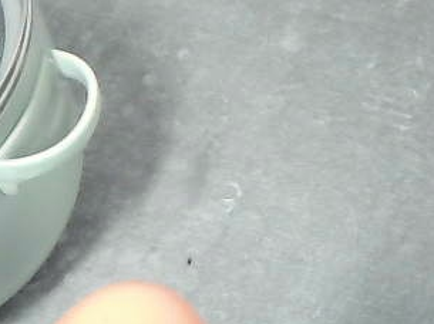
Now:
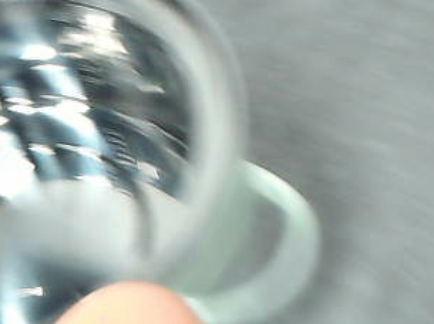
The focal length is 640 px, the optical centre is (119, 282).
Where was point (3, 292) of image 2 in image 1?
out of view
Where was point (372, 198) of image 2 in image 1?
[180, 96]
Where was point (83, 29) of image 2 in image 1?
out of view
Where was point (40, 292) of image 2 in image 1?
out of view
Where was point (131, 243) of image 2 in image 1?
out of view
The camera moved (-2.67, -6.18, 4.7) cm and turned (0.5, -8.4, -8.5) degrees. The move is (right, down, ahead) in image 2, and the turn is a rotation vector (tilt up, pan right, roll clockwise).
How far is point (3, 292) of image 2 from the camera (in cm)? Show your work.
Same point in image 1: out of view, so can't triangulate
Estimated depth ≈ 37.0 cm
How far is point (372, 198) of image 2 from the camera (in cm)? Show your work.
Same point in image 1: (180, 96)
Lens distortion: small
With the camera's turn undone = (180, 96) rotated by (-0.5, 8.4, 8.5) degrees = (304, 115)
Shift in y = 115 - 198 = -83 px
Pixels from centre = 115 - 282 = -167 px
Depth = (focal length * move down - pixels from centre * move ahead) / shift = (640 * (-6.18) - (-167) * 4.7) / (-83) = (-3955.2 - (-784.9)) / (-83) = -3170.3 / (-83) = 38.2 cm
